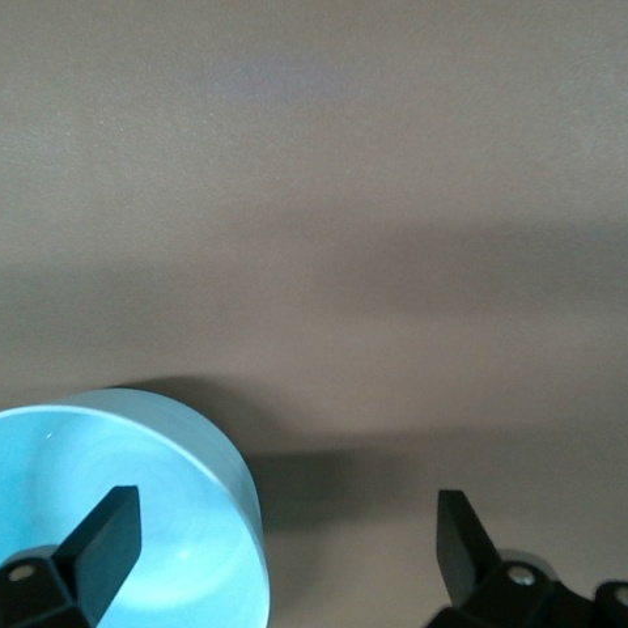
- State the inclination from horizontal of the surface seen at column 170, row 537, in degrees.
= 1
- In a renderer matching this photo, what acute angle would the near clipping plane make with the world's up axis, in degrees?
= 77
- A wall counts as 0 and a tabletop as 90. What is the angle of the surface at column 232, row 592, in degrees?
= 27
